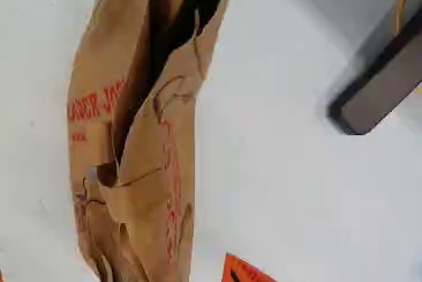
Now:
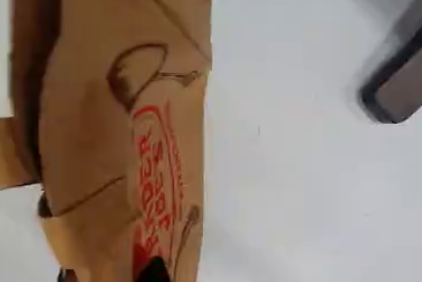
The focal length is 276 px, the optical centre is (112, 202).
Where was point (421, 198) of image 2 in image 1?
[386, 201]
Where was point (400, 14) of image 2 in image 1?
[363, 41]
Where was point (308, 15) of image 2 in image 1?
[282, 43]
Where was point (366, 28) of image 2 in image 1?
[332, 54]
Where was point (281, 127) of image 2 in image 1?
[261, 138]
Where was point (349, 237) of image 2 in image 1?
[323, 236]
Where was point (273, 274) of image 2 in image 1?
[256, 269]
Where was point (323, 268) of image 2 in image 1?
[301, 264]
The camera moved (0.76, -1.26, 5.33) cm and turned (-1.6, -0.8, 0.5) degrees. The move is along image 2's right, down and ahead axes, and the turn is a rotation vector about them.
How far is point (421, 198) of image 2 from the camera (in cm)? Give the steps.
In image 1: (386, 201)
Lens distortion: too large to triangulate
Depth: about 43.0 cm
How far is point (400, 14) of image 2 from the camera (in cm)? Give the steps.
In image 1: (363, 41)
Lens distortion: too large to triangulate
Depth: about 35.0 cm
